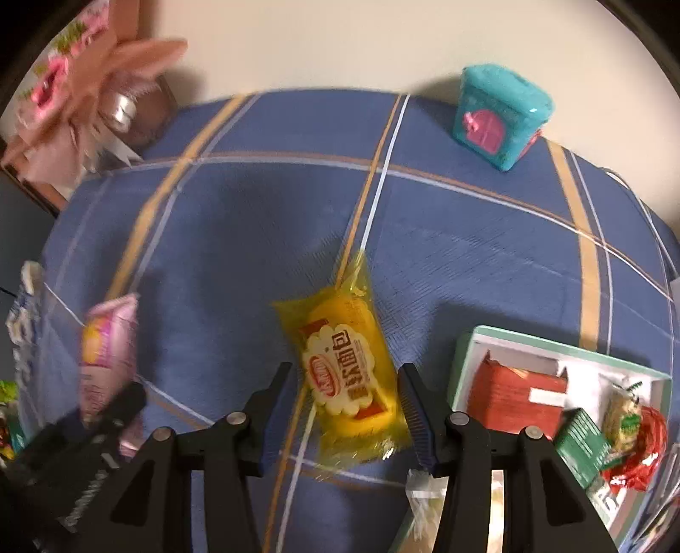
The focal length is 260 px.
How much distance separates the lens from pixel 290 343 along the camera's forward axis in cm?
16.6

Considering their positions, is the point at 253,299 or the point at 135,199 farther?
the point at 135,199

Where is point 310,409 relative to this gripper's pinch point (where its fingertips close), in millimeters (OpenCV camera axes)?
(-22, 33, 24)

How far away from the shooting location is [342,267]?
0.179 m

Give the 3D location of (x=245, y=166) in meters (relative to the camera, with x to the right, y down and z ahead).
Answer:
(-0.096, -0.130, 0.220)

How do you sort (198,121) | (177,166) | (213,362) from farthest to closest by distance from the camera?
(198,121)
(177,166)
(213,362)

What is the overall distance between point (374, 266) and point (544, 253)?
0.481 ft

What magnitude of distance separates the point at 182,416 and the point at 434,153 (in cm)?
30.9

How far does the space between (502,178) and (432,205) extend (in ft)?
0.299

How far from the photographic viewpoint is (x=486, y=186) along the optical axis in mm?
193

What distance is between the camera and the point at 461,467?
0.175 ft

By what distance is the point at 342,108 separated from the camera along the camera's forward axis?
0.241 meters

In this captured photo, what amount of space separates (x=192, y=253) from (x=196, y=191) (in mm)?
76

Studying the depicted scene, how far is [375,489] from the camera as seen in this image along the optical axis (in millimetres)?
133

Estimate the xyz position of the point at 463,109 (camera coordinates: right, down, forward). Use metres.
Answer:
(0.111, -0.175, 0.178)

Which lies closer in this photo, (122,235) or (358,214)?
(358,214)

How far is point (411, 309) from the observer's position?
0.541ft

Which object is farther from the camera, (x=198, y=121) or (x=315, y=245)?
(x=198, y=121)

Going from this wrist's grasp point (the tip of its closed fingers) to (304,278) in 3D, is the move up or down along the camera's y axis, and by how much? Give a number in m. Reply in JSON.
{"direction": "up", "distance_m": 0.050}

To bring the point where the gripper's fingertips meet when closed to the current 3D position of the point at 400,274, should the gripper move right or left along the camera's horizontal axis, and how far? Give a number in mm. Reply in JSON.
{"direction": "right", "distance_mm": 37}

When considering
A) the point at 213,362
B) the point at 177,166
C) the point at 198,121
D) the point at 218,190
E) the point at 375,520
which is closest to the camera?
the point at 375,520

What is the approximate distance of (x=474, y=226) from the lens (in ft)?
0.589

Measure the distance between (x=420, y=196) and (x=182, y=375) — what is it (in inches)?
9.08

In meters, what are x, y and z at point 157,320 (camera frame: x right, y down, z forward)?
(-0.157, 0.018, 0.179)

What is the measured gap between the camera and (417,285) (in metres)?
0.169

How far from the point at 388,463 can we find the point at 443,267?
134 mm

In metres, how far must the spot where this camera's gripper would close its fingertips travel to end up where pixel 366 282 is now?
0.065
